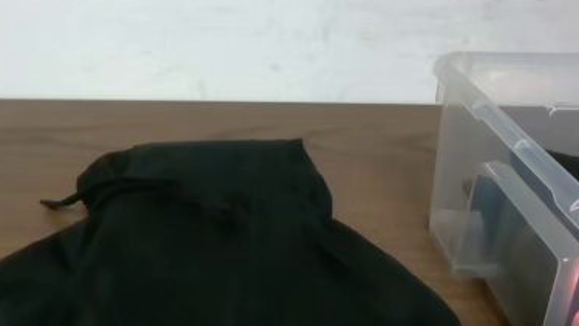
Question: Of the two, the spot at <101, 42> and the spot at <152, 147>, which is closest to the camera?
Answer: It looks like the spot at <152, 147> is nearer.

Question: Of the two, the spot at <437, 322> and the spot at <362, 235>, which is closest to the camera?
Answer: It looks like the spot at <437, 322> is nearer.

Question: Of the two, the spot at <182, 306> and the spot at <184, 48>, which is closest to the camera?
Answer: It looks like the spot at <182, 306> is nearer.

Question: Between the spot at <101, 42> and the spot at <362, 235>, what's the distance? Roughly is fine.
Answer: Just about 36 cm.

